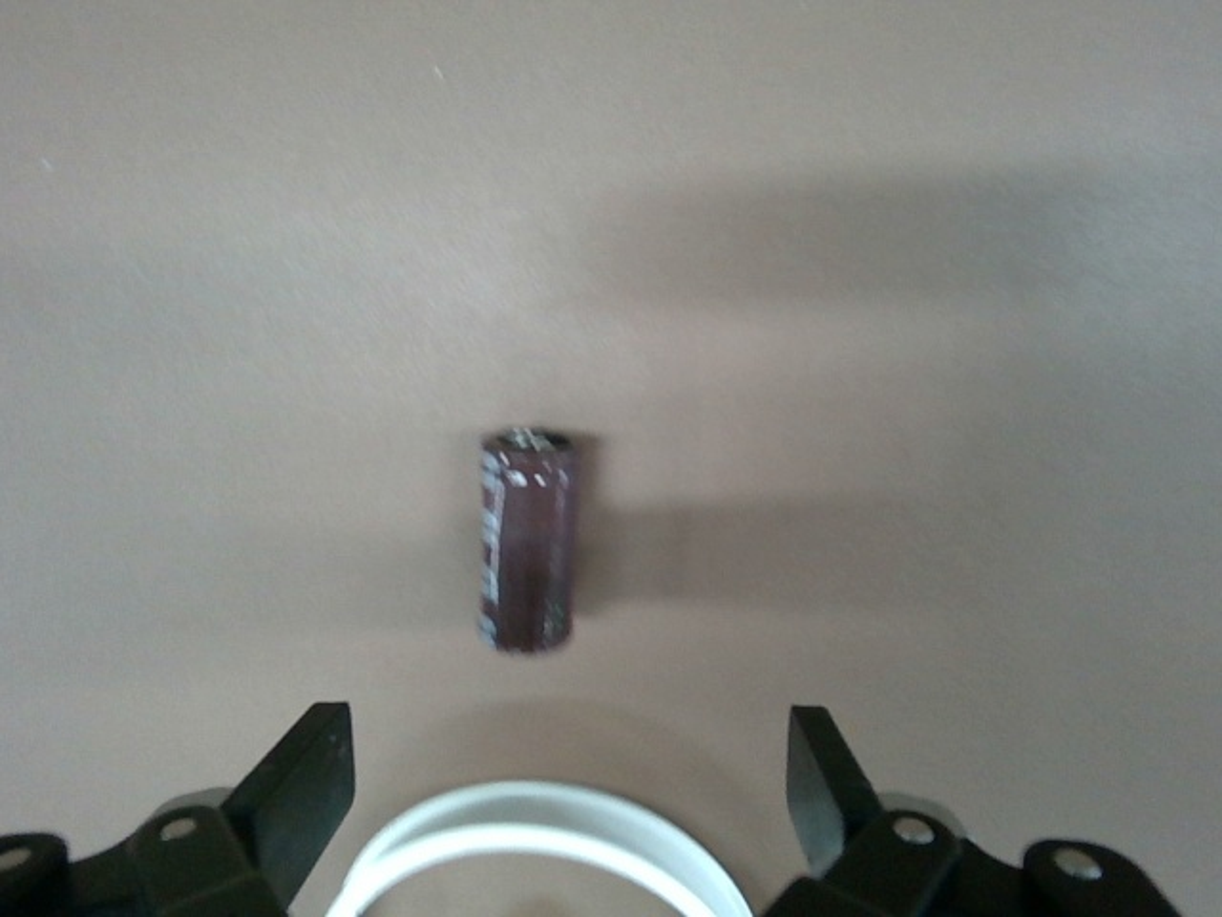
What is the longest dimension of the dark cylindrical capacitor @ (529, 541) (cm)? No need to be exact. 7 centimeters
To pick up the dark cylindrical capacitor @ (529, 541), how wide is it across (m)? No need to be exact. 0.03 meters
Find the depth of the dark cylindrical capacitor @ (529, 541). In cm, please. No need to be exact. 21 centimeters
